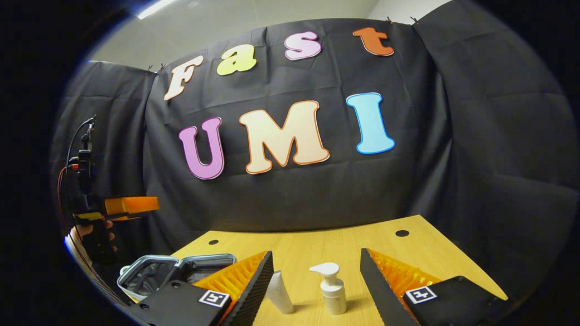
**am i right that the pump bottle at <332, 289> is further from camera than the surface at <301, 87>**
nope

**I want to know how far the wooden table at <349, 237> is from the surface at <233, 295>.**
The vector from the wooden table at <349, 237> to the surface at <233, 295> has a length of 0.690 m.

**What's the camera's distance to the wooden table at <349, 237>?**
The estimated depth of the wooden table at <349, 237> from the camera is 0.647 m.

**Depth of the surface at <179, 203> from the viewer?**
The distance from the camera to the surface at <179, 203> comes out to 0.896 m.

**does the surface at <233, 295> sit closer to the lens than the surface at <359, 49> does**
yep

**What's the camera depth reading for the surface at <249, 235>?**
From the look of it, the surface at <249, 235> is 0.823 m from the camera.

